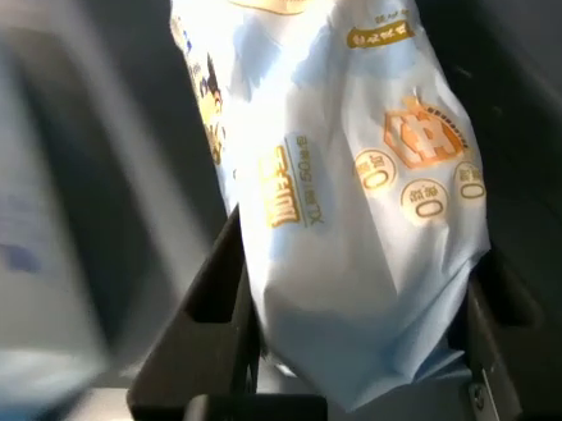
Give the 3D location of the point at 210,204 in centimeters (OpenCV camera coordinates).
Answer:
(-3.4, -0.3, 21.2)

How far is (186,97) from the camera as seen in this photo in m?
0.235

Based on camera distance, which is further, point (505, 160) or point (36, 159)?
point (505, 160)

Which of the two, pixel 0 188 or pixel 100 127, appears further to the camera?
pixel 100 127

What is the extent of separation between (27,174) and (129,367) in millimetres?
91

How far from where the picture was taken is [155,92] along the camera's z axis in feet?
0.779

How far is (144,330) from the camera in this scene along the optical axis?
7.61 inches

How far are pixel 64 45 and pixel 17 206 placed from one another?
5.91 inches

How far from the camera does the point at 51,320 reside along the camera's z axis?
0.146 m

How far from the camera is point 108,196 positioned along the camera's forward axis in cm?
21.7

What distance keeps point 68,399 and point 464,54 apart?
0.262 m

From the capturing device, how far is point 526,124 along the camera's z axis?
20.9 cm

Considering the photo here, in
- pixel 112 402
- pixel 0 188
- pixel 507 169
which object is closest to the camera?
pixel 0 188

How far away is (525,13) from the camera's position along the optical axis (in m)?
0.186

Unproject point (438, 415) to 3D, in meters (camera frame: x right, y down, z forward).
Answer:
(0.066, 0.086, 0.169)

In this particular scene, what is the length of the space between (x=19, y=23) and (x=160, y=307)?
0.200m

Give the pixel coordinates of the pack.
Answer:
(341, 202)

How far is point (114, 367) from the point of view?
0.188 m
